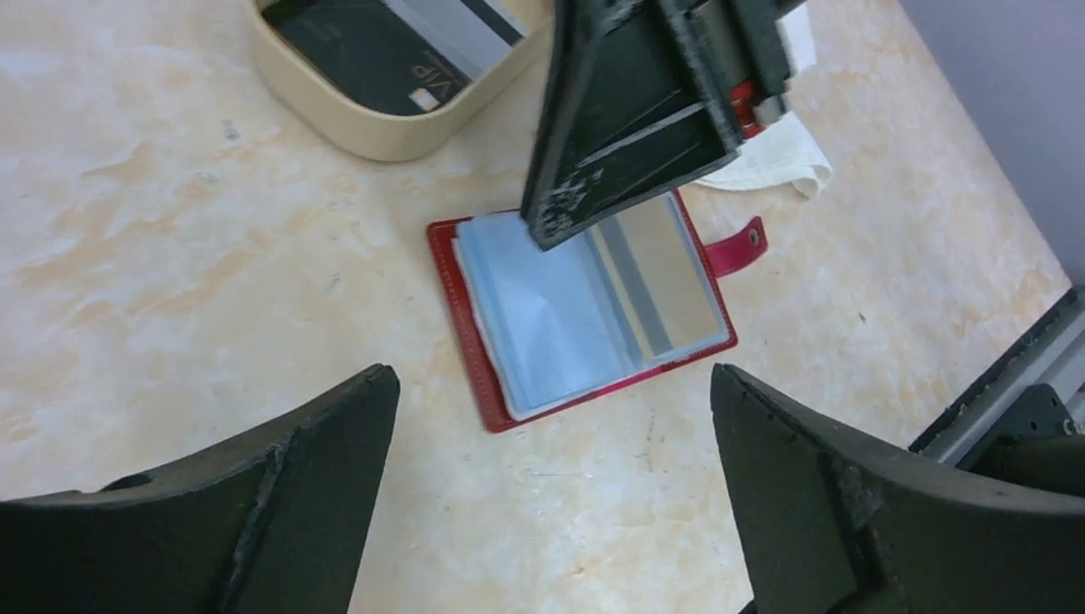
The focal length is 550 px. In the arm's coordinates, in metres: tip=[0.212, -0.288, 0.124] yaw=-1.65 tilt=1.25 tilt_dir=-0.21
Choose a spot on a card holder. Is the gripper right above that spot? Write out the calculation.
Card holder: pixel (616, 294)
Going straight down, the gripper lands at: (460, 431)
Offset right in the picture ≈ 0.076 m
Offset up in the picture ≈ 0.073 m
Picture right, in the arm's axes = (cos(yaw), sin(yaw)) = (cos(-1.65), sin(-1.65)) = (-0.079, -0.997)
Picture up, in the arm's axes = (-sin(yaw), cos(yaw)) = (0.997, -0.079)
Move = offset right · picture right + offset up · picture up = 0.076 · (-0.079, -0.997) + 0.073 · (0.997, -0.079) = (0.067, -0.082) m
Goal = tip + move = (0.212, -0.288) + (0.067, -0.082) = (0.279, -0.370) m
Length of the move = √(0.067² + (-0.082)²) = 0.106 m
Lined up (within 0.02 m)? 0.106 ≥ 0.02, so no
